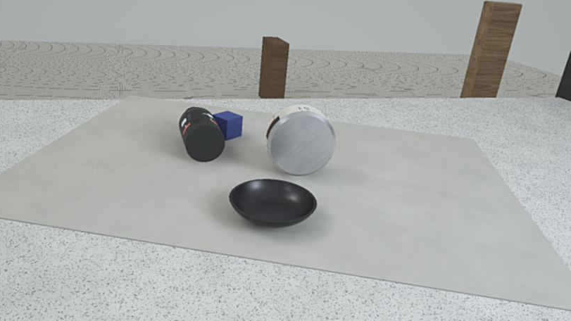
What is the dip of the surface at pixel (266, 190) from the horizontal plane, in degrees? 44 degrees
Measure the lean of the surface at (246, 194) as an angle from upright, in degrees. 45 degrees
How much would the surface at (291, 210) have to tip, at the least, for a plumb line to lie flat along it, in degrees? 87 degrees
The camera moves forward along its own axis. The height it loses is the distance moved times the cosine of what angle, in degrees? 66 degrees
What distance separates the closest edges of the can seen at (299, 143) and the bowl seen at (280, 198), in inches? 1.8 inches
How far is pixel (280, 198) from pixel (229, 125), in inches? 7.4 inches
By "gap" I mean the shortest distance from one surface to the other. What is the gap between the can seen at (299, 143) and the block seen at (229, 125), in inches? 3.6 inches
